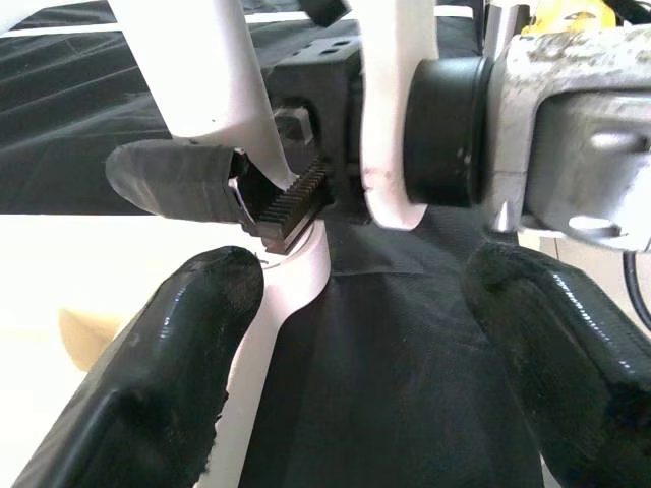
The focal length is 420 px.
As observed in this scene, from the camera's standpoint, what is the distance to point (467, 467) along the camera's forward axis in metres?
0.17

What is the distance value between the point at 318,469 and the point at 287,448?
0.02m

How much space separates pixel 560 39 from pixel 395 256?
163 mm

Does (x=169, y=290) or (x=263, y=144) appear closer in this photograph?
(x=169, y=290)

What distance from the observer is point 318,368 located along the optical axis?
206 mm

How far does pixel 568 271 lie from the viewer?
2.81 inches

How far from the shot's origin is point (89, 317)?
221 mm

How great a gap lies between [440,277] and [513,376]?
0.504ft

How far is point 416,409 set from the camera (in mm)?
186

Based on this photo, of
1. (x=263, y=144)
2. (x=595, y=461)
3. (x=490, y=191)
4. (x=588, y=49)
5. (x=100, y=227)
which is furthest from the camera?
(x=100, y=227)

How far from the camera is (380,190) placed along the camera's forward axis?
113mm

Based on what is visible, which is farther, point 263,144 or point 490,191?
point 263,144

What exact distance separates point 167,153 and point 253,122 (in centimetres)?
3.3

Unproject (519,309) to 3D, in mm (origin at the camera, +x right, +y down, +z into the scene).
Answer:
(35, 12, 76)

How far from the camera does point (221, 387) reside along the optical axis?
7.6 centimetres

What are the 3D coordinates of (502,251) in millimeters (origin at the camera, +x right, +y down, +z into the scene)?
(37, 2, 87)

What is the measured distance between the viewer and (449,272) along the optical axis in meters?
0.23

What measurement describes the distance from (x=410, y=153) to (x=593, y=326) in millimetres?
63

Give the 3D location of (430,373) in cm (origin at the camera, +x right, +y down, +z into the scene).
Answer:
(4.8, 6.2, 19.5)

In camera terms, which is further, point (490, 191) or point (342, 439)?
point (342, 439)

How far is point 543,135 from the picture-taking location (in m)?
0.10

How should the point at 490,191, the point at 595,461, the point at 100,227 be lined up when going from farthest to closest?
1. the point at 100,227
2. the point at 490,191
3. the point at 595,461
